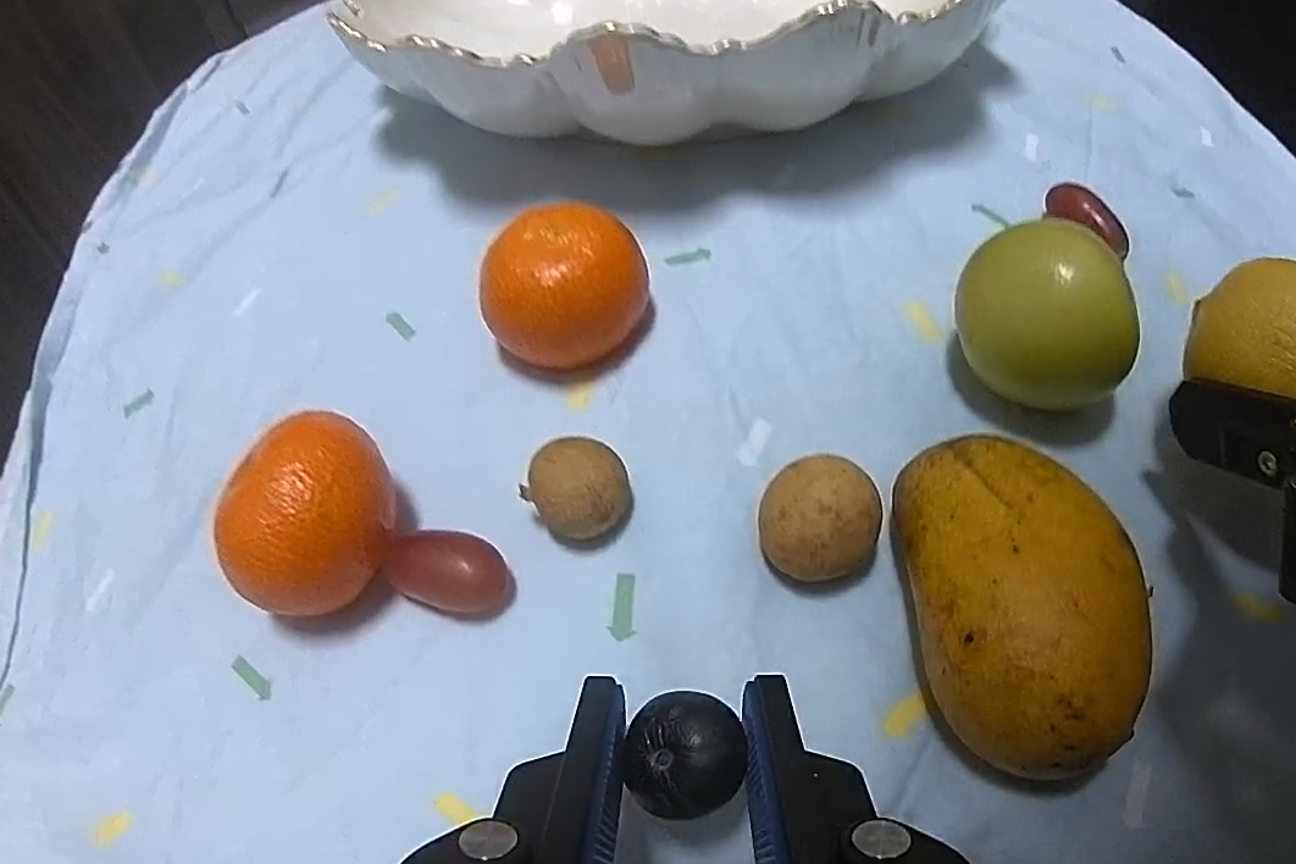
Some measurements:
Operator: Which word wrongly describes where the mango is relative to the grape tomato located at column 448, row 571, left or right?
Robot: Left.
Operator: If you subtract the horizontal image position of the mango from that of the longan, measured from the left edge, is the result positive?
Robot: No.
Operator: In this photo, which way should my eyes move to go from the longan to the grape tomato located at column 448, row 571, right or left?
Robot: Left.
